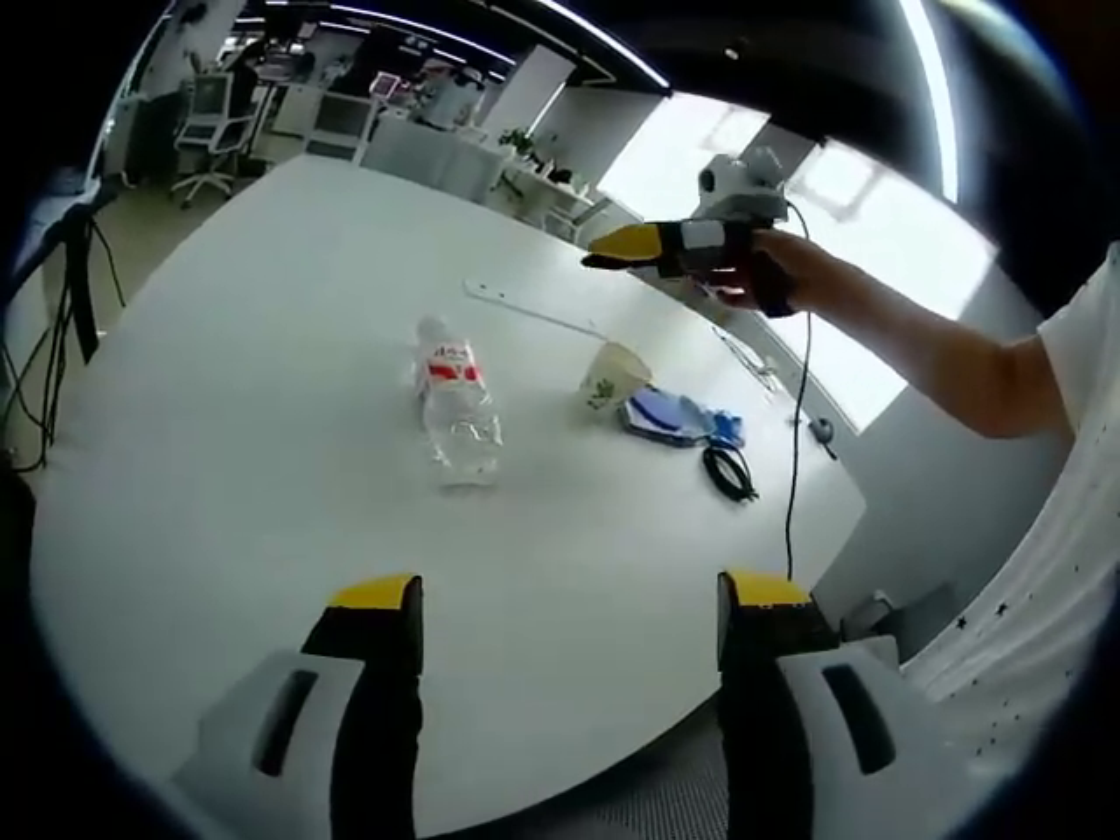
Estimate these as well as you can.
How far does the paper cup extend at its longest? Reply in plain English.
=> I'd put the paper cup at 3.6 inches.
check: width of the paper cup < 1 inch? (Y/N)
=> N
The paper cup — depth? Reply in plain English.
=> Its depth is about 16.6 inches.
